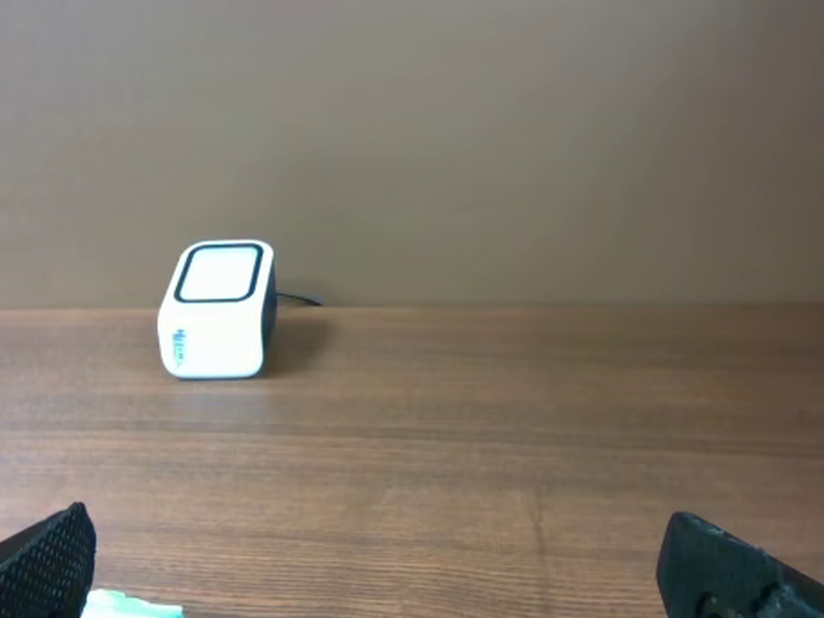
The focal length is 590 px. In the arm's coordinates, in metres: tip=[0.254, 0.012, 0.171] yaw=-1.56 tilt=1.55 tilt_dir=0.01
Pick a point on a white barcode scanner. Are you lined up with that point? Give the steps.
White barcode scanner: at (221, 312)
Where the gripper would land if it went straight down: below the picture
Offset right in the picture ~ -0.137 m
Offset up in the picture ~ 0.375 m
Picture right, in the arm's axes = (cos(yaw), sin(yaw)) = (cos(-1.56), sin(-1.56)) = (0.011, -1.000)
Picture up, in the arm's axes = (-sin(yaw), cos(yaw)) = (1.000, 0.011)
Move = offset right * picture right + offset up * picture up = -0.137 * (0.011, -1.000) + 0.375 * (1.000, 0.011) = (0.373, 0.141) m
Target = tip + move = (0.254, 0.012) + (0.373, 0.141) = (0.627, 0.153) m
Distance to move = sqrt(0.373**2 + 0.141**2) = 0.399 m
Lined up (within 0.02 m)? 0.399 >= 0.02, so no
